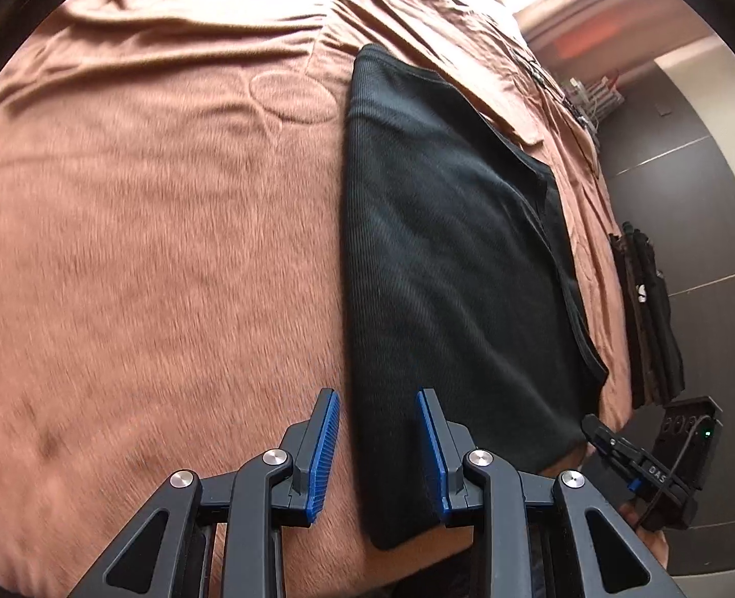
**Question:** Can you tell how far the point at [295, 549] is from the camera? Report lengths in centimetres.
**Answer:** 8.8cm

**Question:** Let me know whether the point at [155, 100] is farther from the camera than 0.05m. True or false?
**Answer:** True

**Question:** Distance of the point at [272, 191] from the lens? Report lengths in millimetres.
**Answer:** 133mm

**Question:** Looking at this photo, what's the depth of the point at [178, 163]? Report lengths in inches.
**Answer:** 4.3in

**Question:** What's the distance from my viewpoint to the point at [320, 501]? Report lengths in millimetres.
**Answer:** 72mm

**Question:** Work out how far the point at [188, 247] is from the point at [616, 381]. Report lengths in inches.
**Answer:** 20.1in

